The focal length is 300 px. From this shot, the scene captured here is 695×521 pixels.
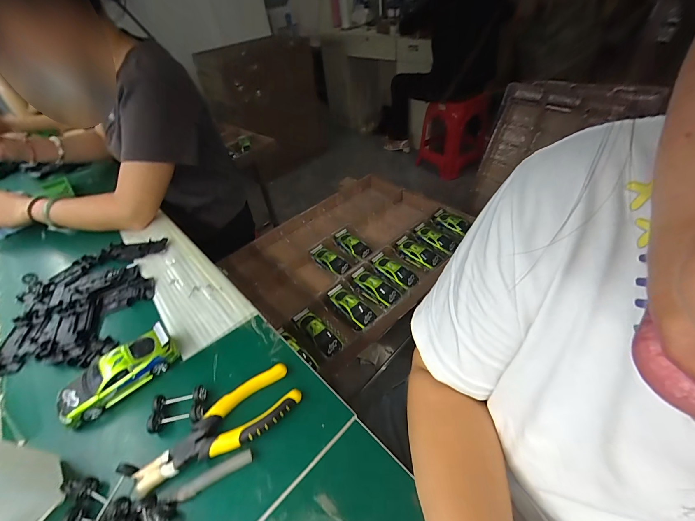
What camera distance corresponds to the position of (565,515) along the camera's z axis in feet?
0.744

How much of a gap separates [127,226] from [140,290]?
193mm

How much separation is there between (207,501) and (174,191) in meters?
0.684

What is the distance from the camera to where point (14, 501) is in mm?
253

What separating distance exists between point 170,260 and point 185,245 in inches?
1.52

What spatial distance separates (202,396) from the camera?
349 millimetres

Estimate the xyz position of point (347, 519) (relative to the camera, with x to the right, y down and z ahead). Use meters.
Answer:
(0.000, 0.227, 0.265)

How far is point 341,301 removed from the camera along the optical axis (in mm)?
689

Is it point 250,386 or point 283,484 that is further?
point 250,386

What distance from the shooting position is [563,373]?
20.0 cm

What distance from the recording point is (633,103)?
1036 millimetres

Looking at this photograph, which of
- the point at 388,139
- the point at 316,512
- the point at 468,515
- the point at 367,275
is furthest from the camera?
the point at 388,139

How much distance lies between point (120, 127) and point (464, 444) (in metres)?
0.753

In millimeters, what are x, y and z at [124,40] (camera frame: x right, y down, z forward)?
(-439, -433, 594)

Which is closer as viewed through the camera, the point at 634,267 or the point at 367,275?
the point at 634,267

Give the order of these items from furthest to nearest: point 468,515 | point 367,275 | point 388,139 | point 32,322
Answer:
1. point 388,139
2. point 367,275
3. point 32,322
4. point 468,515

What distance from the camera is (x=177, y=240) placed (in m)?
0.565

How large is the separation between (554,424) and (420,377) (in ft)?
0.422

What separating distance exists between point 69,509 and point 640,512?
1.456ft

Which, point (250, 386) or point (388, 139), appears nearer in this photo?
point (250, 386)

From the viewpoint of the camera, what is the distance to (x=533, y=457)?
23.8 centimetres

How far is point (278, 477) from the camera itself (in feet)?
0.956

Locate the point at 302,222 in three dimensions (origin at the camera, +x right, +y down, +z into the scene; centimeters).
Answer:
(-13.7, -11.5, 92.5)
